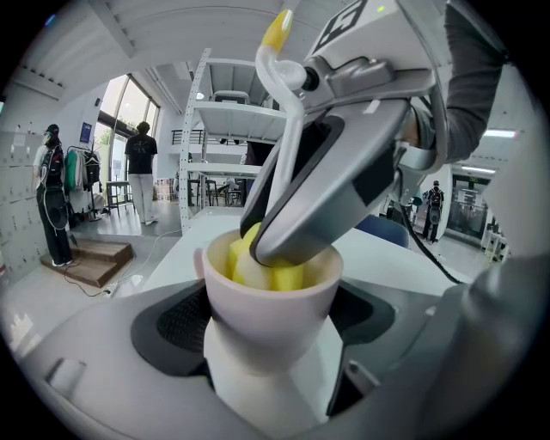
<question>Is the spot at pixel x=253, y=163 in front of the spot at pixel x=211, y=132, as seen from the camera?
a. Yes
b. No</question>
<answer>b</answer>
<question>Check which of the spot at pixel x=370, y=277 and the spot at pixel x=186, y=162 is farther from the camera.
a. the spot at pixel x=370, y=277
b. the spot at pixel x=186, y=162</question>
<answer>b</answer>
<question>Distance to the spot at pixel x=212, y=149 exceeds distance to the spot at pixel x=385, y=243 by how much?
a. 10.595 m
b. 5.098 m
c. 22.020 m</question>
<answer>b</answer>
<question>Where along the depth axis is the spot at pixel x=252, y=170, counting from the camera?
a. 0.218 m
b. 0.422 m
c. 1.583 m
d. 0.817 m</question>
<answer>d</answer>
